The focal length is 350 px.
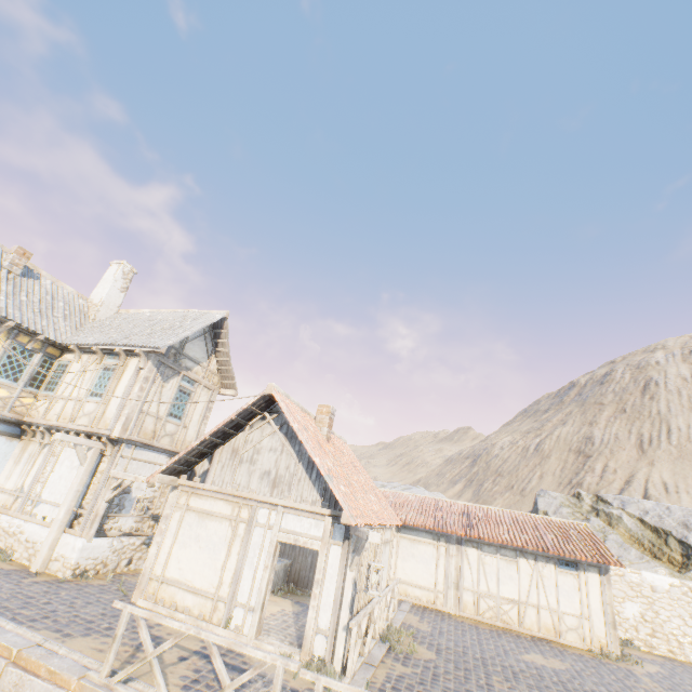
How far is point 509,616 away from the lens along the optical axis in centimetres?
1394

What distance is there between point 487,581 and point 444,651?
18.5 ft

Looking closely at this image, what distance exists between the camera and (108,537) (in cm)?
1125

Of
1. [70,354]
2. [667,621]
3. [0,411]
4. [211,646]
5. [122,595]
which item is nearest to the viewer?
[211,646]

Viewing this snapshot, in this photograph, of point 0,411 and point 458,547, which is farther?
point 458,547

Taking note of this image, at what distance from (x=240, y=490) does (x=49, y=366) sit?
993 centimetres

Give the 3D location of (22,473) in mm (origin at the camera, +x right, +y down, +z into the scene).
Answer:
(-11611, 4555, 12406)

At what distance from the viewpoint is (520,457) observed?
59.4 m

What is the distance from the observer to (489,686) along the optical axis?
835 cm

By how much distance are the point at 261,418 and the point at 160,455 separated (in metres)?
5.69

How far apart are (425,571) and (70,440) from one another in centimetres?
1476

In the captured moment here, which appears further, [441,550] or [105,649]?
[441,550]

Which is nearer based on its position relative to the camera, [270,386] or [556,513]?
[270,386]

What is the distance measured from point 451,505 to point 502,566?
378 cm

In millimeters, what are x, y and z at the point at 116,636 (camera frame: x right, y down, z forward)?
(-3751, 4739, 5648)

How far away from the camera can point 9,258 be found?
1320cm

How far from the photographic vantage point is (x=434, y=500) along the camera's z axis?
1891 centimetres

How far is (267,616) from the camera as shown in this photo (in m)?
10.1

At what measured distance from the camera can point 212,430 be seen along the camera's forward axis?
9781 mm

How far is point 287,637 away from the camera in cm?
888

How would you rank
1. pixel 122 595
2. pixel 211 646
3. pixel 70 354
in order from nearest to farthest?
pixel 211 646 < pixel 122 595 < pixel 70 354

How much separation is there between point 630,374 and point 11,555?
282 ft

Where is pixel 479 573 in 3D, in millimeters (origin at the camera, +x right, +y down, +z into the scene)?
(5714, 9739, 14805)
